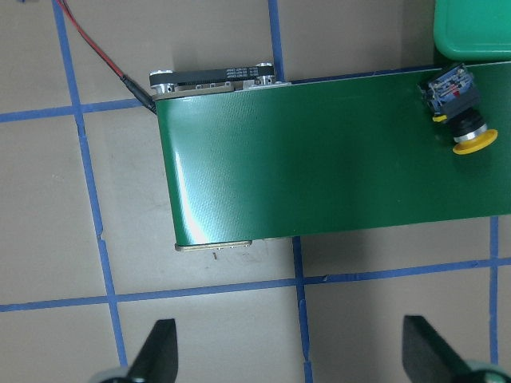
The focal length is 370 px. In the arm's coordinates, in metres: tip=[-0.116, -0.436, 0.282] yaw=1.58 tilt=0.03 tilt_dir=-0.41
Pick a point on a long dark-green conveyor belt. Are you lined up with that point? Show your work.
Long dark-green conveyor belt: pixel (341, 155)
Going straight down, the gripper lands at: (274, 220)
Error right in the picture: about 0.068 m
Error up in the picture: about 0.064 m
Picture right, in the arm's axes = (cos(yaw), sin(yaw)) = (cos(1.58), sin(1.58)) = (-0.009, 1.000)
Picture up, in the arm's axes = (-sin(yaw), cos(yaw)) = (-1.000, -0.009)
Move = error right * picture right + error up * picture up = 0.068 * (-0.009, 1.000) + 0.064 * (-1.000, -0.009) = (-0.065, 0.067) m
Goal = tip + move = (-0.116, -0.436) + (-0.065, 0.067) = (-0.181, -0.369) m
Distance to move = sqrt((-0.065)^2 + 0.067^2) = 0.093 m
Lined up (within 0.02 m)? 0.093 >= 0.02, so no
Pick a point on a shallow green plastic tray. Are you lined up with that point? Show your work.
Shallow green plastic tray: pixel (473, 28)
Going straight down, the gripper lands at: (274, 220)
Error right in the picture: about 0.224 m
Error up in the picture: about 0.198 m
Picture right, in the arm's axes = (cos(yaw), sin(yaw)) = (cos(1.58), sin(1.58)) = (-0.009, 1.000)
Picture up, in the arm's axes = (-sin(yaw), cos(yaw)) = (-1.000, -0.009)
Move = error right * picture right + error up * picture up = 0.224 * (-0.009, 1.000) + 0.198 * (-1.000, -0.009) = (-0.200, 0.222) m
Goal = tip + move = (-0.116, -0.436) + (-0.200, 0.222) = (-0.316, -0.214) m
Distance to move = sqrt((-0.200)^2 + 0.222^2) = 0.299 m
Lined up (within 0.02 m)? 0.299 >= 0.02, so no
